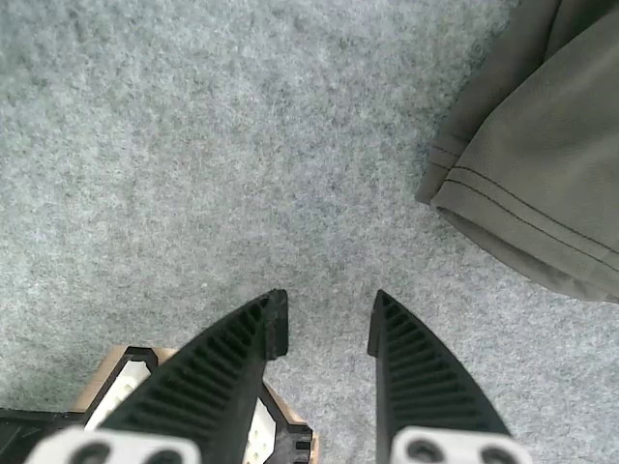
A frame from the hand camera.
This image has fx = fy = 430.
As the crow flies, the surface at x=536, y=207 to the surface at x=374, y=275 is 9 centimetres.
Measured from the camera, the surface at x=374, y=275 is 24 centimetres away.
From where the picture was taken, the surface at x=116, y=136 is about 21 centimetres away.
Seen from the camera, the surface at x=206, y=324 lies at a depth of 25 centimetres.
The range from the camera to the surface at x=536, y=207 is 19 centimetres.
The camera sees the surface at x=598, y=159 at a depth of 19 centimetres.
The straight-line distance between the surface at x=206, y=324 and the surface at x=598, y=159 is 21 centimetres.
